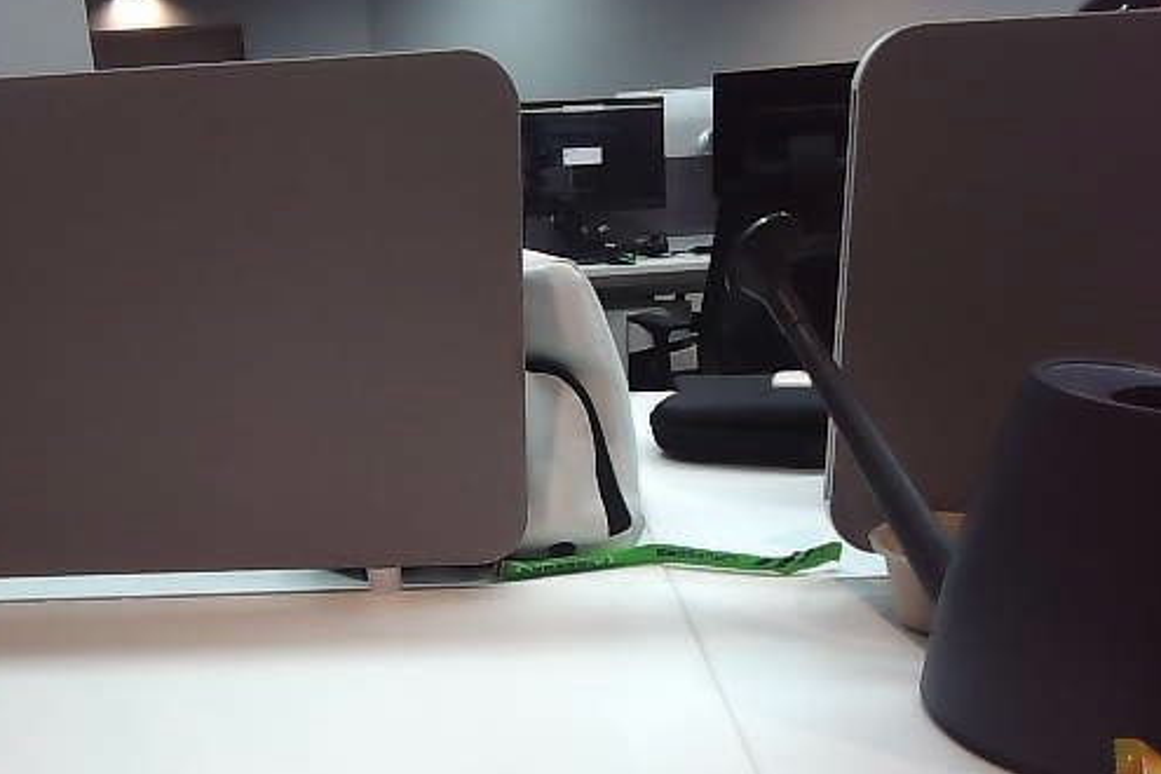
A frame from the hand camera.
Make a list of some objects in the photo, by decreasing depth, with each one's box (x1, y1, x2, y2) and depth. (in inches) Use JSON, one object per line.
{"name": "black computer monitor", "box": [521, 99, 666, 216], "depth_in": 140.7}
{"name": "black office chair", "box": [626, 307, 699, 392], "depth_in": 132.4}
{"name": "black computer monitor", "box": [713, 63, 856, 202], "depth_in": 106.3}
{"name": "green lanyard", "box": [497, 542, 842, 582], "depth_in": 30.5}
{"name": "white backpack", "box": [514, 251, 645, 556], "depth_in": 30.1}
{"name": "beige paper cup", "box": [868, 511, 964, 633], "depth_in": 25.3}

